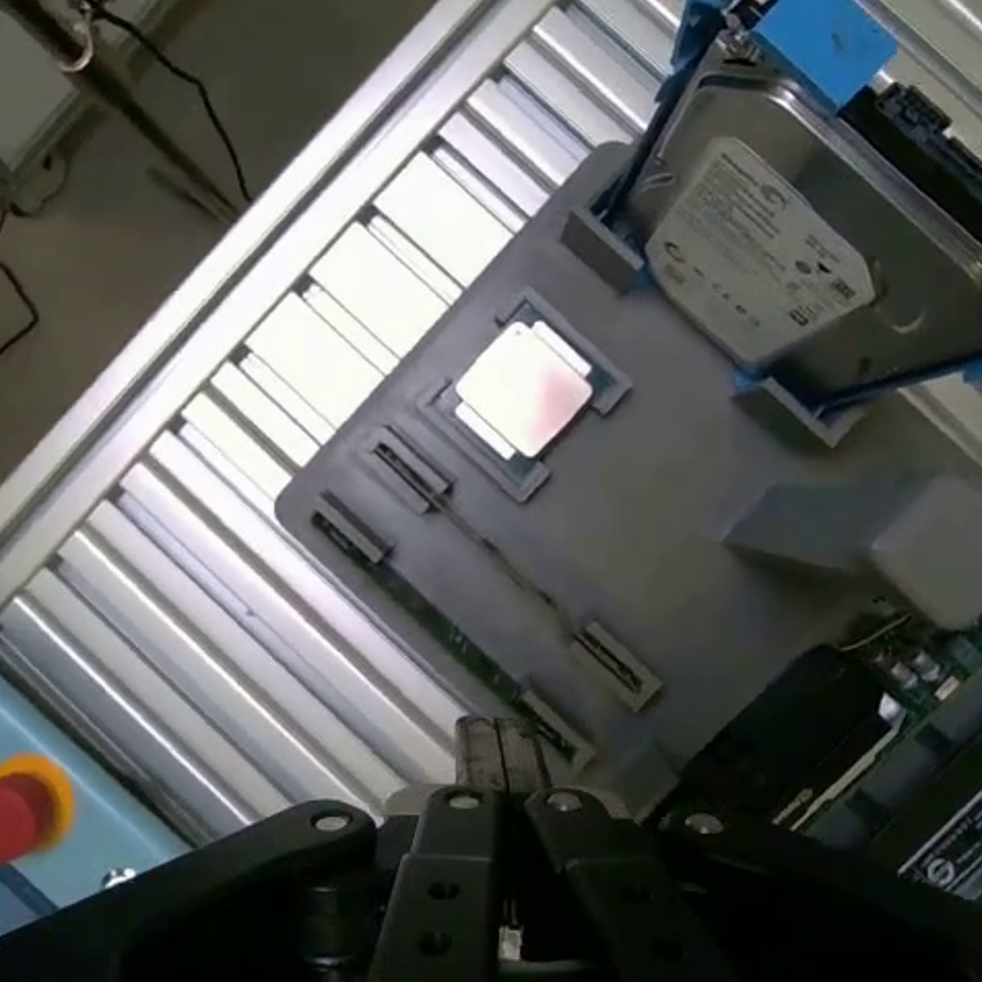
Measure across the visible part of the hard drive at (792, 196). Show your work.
Physical size ≈ 9.9 cm
Opposite edges: (681, 96), (969, 355)
Apparent size = √((969 - 681)² + (355 - 96)²) = 387 px
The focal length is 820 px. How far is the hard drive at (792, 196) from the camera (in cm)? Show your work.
Distance from the camera = focal length × physical size / apparent size = 820 × 9.9 / 387 = 21.0 cm
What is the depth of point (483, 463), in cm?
31.9
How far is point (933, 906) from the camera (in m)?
0.082
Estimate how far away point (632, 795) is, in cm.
30.6
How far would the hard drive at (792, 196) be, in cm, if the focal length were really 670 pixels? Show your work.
Distance from the camera = focal length × physical size / apparent size = 670 × 9.9 / 387 = 17.1 cm
